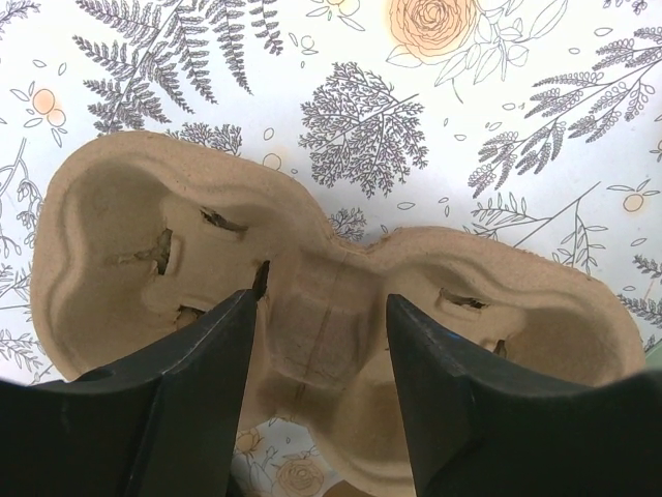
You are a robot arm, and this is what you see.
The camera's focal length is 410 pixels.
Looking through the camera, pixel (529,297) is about 0.132 meters away.
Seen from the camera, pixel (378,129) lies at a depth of 0.191 meters.
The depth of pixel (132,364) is 0.080 meters.
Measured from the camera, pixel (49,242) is 0.143 meters away.
